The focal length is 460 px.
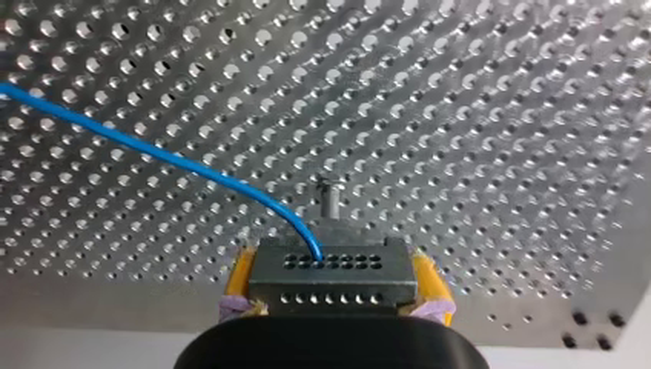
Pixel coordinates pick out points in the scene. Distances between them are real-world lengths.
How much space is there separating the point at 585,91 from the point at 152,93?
257 millimetres

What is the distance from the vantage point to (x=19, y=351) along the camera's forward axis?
431 millimetres

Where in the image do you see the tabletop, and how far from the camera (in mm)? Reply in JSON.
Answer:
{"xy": [498, 116], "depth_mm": 284}

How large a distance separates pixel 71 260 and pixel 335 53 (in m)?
0.261

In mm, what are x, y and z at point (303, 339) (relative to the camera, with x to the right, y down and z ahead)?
(-4, 24, 79)

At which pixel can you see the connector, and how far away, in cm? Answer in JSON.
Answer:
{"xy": [333, 272], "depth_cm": 11.5}

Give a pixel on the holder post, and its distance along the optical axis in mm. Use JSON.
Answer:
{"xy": [330, 202], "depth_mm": 296}

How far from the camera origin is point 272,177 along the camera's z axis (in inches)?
12.31

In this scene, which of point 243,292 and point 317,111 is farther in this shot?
point 317,111

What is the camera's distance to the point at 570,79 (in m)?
0.269

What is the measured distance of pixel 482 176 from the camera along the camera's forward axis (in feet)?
1.008

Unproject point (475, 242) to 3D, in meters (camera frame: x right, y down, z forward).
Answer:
(0.108, 0.033, 0.339)

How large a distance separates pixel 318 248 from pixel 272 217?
0.214 meters

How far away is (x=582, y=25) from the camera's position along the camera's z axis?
0.252 metres

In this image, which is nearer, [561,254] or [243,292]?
[243,292]

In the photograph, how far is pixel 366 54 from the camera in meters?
0.264

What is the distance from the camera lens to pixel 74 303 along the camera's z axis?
0.389 metres

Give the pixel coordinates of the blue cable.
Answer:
(155,151)

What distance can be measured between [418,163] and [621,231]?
158mm

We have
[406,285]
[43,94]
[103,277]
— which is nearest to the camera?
[406,285]

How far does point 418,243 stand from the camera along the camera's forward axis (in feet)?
1.120
